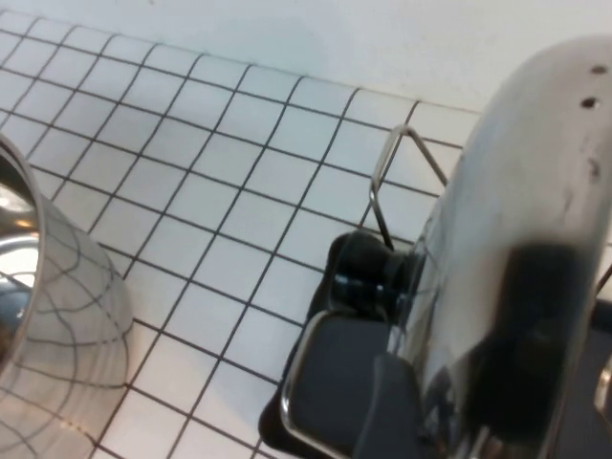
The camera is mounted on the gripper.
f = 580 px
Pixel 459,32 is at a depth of 375 mm.
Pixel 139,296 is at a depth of 417 mm.
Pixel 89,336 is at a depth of 333 mm.
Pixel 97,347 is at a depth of 343 mm.
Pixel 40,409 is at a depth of 302 mm.
